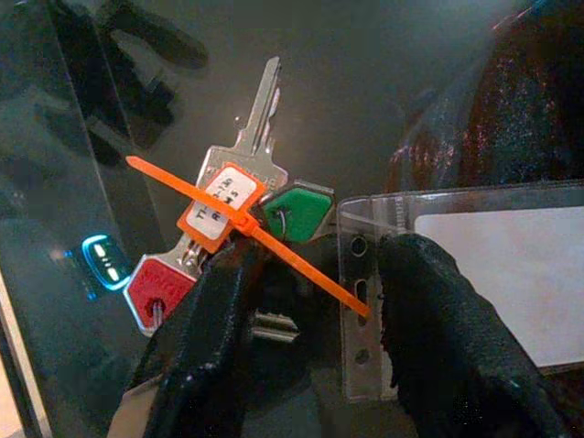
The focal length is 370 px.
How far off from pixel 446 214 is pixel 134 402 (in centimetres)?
8.9

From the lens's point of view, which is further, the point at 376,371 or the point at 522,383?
the point at 376,371

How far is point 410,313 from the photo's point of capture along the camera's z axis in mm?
79

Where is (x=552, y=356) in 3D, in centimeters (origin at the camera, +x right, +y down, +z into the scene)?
(7.6, 4.0, 10.9)

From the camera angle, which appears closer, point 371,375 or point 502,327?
point 502,327

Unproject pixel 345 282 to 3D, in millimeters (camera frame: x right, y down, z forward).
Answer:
(15, 18, 108)

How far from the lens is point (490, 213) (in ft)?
0.351

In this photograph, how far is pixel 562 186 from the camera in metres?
0.109

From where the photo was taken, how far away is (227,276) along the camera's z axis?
0.258 ft

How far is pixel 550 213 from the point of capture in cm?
10.7

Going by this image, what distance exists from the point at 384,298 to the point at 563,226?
58 millimetres

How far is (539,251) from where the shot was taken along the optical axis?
107 mm

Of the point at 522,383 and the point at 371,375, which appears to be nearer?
the point at 522,383

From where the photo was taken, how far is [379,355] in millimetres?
109

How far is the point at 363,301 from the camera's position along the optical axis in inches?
4.23

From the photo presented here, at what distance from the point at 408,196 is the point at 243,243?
1.94 inches

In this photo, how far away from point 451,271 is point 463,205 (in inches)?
1.43

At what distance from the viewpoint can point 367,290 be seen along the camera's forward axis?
0.107 m

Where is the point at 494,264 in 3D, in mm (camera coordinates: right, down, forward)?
(58, 13, 106)

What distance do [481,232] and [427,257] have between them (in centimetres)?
3.5
